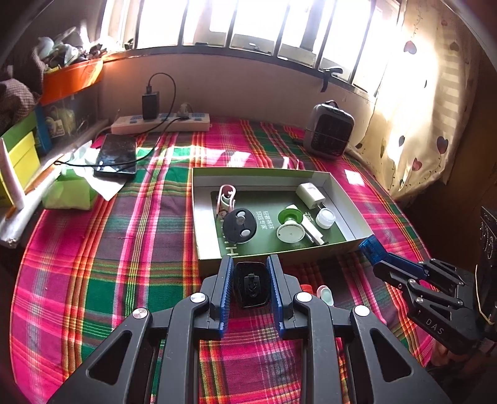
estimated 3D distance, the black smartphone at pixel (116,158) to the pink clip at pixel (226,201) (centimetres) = 21.4
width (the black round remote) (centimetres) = 4.1
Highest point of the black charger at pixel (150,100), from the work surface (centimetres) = 9.5
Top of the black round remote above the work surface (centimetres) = 3.0
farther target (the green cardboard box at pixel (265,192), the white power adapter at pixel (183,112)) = white power adapter
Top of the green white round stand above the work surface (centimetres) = 3.6
